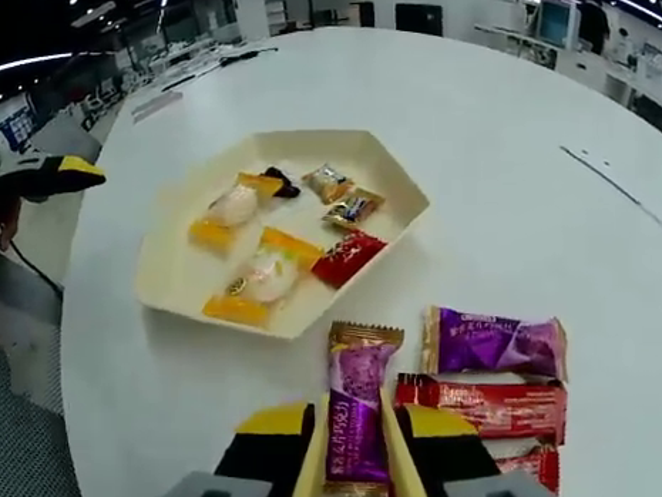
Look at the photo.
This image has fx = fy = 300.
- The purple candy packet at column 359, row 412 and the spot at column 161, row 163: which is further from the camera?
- the spot at column 161, row 163
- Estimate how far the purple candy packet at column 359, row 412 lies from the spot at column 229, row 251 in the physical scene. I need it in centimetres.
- Roughly 14.5 centimetres.
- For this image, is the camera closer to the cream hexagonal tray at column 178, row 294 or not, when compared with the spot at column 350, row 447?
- No.
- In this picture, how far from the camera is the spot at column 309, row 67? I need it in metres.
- Looks like 0.593 metres.
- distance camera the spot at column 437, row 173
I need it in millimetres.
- Looks like 254 millimetres.
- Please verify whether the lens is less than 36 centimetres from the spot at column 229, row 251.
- Yes.
